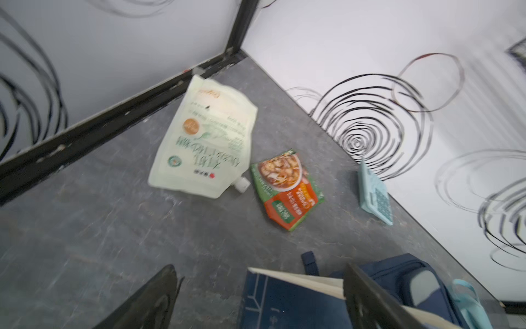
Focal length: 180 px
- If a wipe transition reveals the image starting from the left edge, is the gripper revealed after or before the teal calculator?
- before
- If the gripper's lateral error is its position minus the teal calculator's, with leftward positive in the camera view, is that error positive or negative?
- positive
